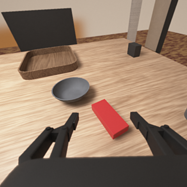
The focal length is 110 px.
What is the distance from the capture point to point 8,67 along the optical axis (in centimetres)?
50.5

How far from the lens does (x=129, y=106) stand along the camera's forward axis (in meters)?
0.27

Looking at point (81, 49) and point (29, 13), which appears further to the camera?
point (29, 13)

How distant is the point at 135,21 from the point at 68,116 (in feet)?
6.41

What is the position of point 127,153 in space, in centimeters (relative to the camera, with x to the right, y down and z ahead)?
(6.3, 10.9, 18.9)

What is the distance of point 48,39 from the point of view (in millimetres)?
1585

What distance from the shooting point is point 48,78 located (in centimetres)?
40.4

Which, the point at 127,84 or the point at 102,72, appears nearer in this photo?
the point at 127,84

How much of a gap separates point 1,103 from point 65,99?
0.20 m

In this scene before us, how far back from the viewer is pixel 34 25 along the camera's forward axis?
4.734 ft

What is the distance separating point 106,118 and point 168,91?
219mm

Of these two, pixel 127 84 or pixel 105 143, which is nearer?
pixel 105 143

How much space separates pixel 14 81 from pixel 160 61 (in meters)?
0.60

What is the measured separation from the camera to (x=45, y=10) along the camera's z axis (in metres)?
1.38

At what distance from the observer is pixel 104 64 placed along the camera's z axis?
0.47m

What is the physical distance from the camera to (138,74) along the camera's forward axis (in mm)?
385

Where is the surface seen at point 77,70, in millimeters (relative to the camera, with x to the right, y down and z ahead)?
(-66, -96, 441)
